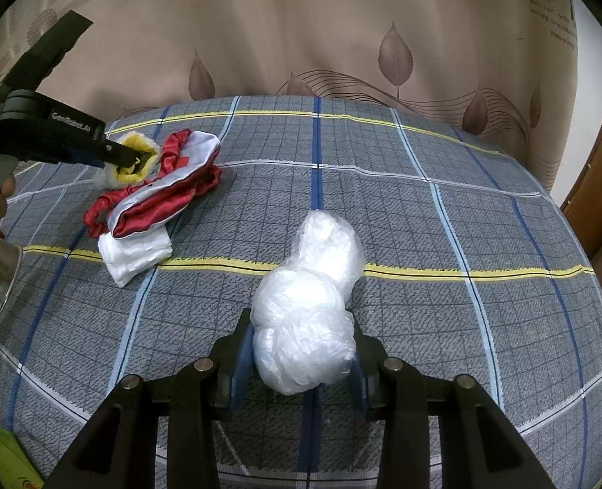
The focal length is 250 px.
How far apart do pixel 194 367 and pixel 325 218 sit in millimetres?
81

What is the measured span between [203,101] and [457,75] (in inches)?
14.31

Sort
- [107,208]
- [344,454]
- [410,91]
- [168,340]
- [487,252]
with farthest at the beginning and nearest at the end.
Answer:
[410,91] → [487,252] → [107,208] → [168,340] → [344,454]

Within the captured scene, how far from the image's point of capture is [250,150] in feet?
0.748

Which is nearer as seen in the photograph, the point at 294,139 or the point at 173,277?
the point at 173,277

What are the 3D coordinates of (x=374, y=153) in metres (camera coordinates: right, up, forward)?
(0.073, 0.091, 0.232)

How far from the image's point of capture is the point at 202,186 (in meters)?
0.180

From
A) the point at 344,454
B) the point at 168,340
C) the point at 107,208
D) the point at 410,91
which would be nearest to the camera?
the point at 344,454

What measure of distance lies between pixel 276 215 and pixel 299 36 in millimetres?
253

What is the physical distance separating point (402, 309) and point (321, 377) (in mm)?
67

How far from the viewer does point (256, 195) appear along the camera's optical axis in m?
0.184

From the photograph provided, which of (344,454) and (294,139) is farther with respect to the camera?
(294,139)

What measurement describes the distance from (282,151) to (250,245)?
0.376 ft

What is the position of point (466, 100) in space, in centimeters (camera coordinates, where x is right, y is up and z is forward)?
(25.1, 22.2, 27.7)

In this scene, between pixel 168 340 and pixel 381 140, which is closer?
pixel 168 340

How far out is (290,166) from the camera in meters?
0.210

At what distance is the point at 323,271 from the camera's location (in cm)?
10.3

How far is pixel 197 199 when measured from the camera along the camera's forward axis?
18.2 cm

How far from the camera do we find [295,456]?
7.8cm

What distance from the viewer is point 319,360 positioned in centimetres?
8.0

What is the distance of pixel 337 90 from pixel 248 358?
339 mm

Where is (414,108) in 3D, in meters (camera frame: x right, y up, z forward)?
(0.166, 0.201, 0.306)

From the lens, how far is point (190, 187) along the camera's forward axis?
0.157 metres
